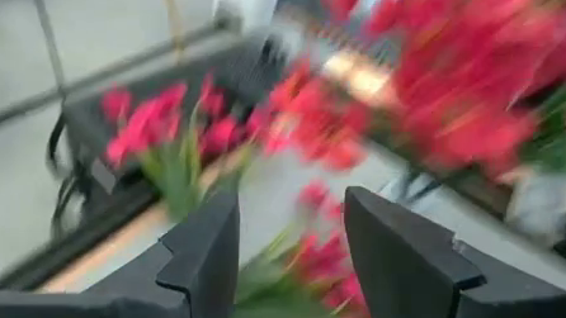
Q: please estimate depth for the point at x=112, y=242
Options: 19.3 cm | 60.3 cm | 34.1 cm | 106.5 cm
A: 34.1 cm
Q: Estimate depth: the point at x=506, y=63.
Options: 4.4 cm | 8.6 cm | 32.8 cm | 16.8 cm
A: 16.8 cm
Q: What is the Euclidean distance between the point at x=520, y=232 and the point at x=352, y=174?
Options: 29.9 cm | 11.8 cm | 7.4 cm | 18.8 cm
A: 18.8 cm
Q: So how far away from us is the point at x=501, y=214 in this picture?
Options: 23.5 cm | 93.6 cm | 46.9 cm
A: 46.9 cm
